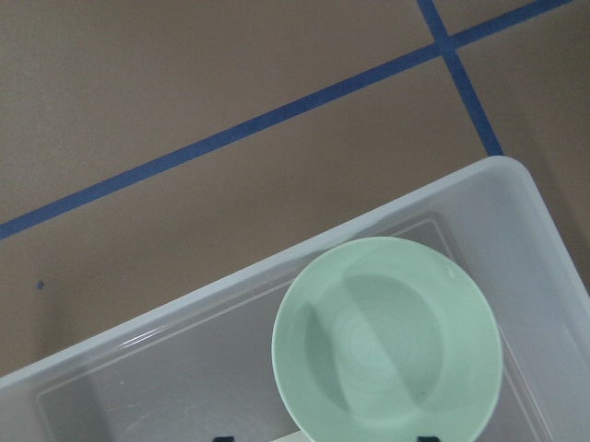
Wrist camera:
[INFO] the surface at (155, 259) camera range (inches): 11.4
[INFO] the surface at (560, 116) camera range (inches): 11.2
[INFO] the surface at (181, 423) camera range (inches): 11.0
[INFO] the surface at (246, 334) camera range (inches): 11.1
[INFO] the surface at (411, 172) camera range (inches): 11.3
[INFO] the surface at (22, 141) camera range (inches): 11.9
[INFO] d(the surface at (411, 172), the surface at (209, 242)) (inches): 5.7
